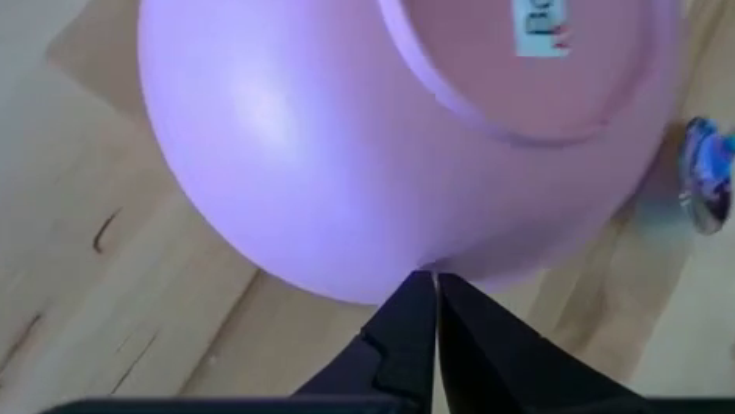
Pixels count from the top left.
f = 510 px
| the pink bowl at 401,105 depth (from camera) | 9.0 centimeters |
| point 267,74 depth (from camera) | 9.4 centimeters |
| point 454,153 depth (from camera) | 9.2 centimeters |
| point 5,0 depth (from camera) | 14.6 centimeters |
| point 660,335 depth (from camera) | 21.8 centimeters |
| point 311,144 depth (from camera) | 9.6 centimeters |
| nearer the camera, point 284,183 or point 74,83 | Point 284,183 |
